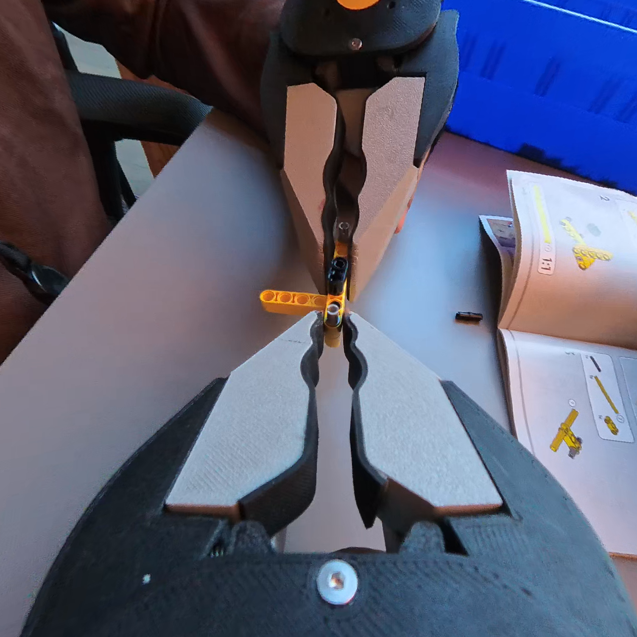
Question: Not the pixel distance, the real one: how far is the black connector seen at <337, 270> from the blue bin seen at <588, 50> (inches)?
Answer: 11.1 in

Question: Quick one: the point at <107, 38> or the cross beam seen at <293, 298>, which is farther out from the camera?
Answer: the point at <107, 38>

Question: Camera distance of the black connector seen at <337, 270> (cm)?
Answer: 14.9 cm

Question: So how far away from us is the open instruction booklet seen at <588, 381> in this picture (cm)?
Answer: 19.3 cm

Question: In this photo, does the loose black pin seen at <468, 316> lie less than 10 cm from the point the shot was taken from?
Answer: no

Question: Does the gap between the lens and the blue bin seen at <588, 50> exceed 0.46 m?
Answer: no

